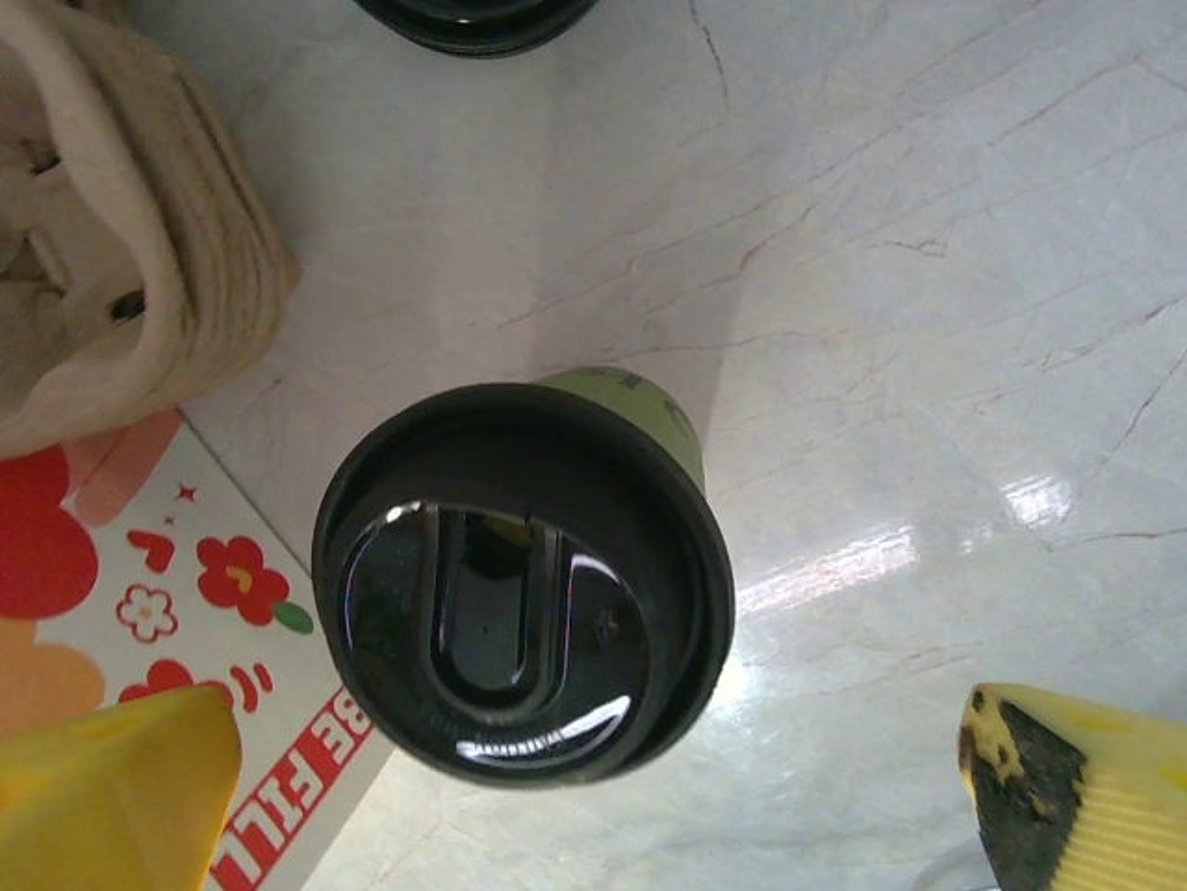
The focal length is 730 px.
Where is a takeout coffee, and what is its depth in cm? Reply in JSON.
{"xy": [523, 581], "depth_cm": 13.0}
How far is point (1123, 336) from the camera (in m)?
0.208
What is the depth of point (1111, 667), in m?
0.234
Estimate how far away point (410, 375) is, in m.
0.259
